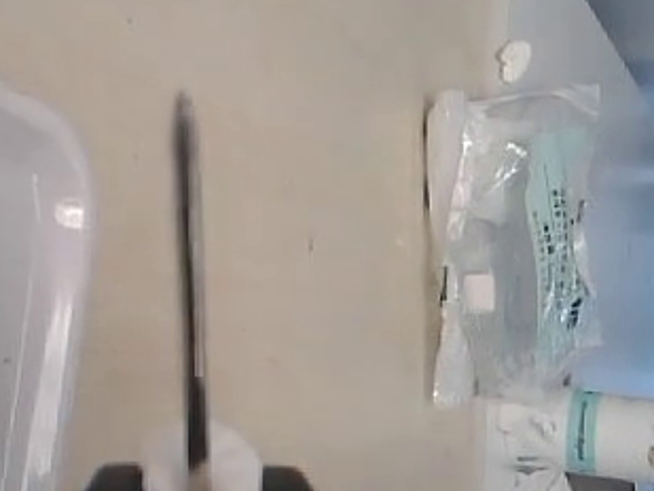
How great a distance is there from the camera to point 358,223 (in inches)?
22.27

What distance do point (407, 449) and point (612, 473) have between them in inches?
10.90

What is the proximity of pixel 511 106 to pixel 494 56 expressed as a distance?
0.079m

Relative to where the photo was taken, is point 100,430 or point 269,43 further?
point 269,43

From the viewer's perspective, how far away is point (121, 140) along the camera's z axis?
345mm

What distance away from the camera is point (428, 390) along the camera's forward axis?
2.267ft

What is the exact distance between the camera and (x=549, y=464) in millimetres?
873

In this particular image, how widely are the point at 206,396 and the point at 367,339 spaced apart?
0.638 ft

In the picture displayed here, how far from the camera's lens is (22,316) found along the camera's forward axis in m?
0.290

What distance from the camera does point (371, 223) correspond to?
584mm

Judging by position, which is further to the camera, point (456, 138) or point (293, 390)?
point (456, 138)

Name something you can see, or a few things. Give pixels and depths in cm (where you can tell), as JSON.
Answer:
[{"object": "clear plastic bag", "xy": [517, 225]}, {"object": "skewer", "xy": [191, 269], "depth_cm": 39.1}]

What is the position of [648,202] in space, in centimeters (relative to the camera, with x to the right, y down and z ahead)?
(54.4, -7.4, 188.7)

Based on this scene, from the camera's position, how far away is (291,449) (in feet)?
1.590

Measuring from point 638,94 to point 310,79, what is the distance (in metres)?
1.299

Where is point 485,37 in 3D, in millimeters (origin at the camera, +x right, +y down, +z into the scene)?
(118, -157, 812)

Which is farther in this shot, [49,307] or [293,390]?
[293,390]

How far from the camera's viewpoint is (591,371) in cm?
135.1
